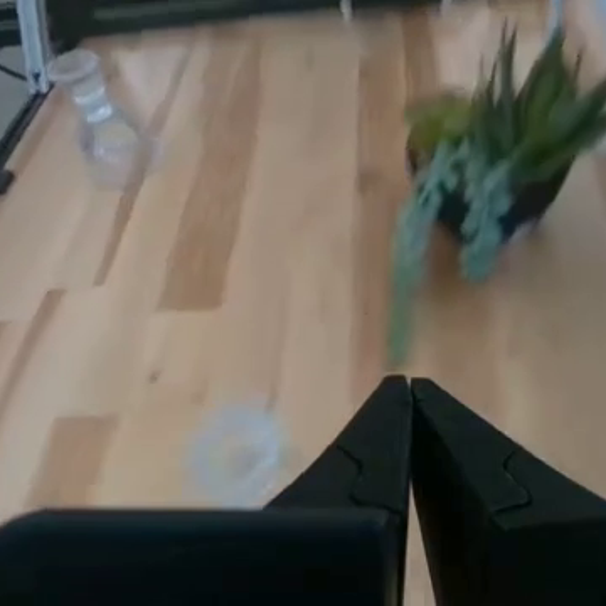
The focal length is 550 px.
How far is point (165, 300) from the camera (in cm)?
36.8
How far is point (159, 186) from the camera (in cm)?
44.2
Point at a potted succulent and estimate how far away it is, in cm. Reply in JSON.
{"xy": [497, 142], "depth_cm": 30.2}
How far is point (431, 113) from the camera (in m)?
0.339
